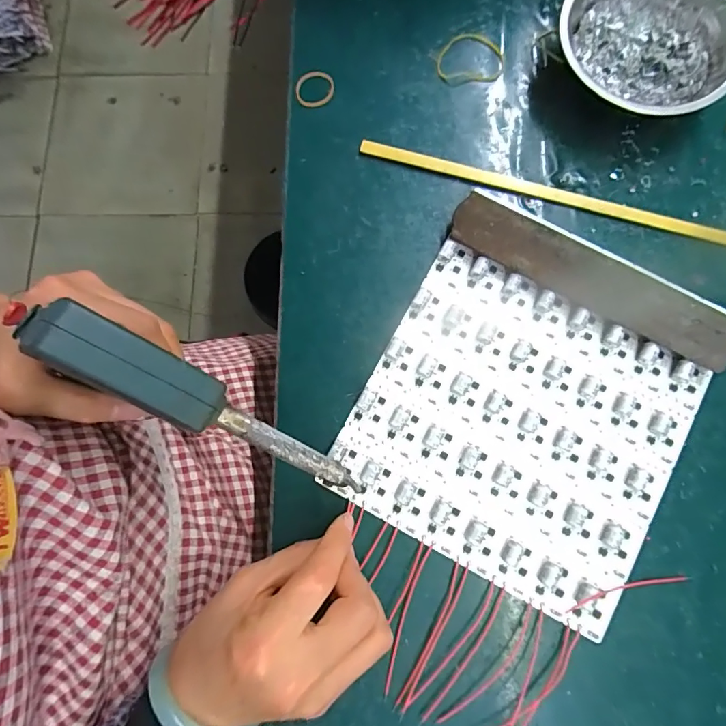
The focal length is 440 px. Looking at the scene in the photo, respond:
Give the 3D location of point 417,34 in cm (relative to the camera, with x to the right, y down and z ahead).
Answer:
(4.3, -25.8, 33.9)

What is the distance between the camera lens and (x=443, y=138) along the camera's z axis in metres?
0.332

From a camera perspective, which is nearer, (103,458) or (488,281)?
(103,458)

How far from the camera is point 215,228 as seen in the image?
107.8 cm

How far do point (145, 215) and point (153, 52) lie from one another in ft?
1.705

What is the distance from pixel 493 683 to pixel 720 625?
148mm

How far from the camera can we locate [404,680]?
0.894 ft

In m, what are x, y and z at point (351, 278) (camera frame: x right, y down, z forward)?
(-0.008, -0.061, 0.316)

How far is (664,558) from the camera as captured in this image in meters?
0.283

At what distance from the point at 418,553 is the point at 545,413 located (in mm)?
124

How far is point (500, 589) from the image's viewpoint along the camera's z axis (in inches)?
11.07

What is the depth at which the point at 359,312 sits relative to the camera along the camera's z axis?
313 mm

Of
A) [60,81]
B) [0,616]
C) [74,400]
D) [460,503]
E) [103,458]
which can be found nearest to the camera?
[0,616]

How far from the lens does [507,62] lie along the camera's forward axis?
13.44 inches

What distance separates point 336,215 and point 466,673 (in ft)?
1.029

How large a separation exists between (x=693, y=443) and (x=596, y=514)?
0.083 metres

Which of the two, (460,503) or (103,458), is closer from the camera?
(103,458)

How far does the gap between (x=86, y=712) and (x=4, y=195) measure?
1327 millimetres

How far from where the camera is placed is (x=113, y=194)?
43.51 inches

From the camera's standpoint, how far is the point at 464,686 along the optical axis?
27.5cm

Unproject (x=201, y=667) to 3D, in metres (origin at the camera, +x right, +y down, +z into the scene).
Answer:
(-0.080, 0.152, 0.227)

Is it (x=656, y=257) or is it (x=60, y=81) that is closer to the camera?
(x=656, y=257)

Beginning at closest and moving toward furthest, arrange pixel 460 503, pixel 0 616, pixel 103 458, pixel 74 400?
pixel 0 616
pixel 74 400
pixel 103 458
pixel 460 503
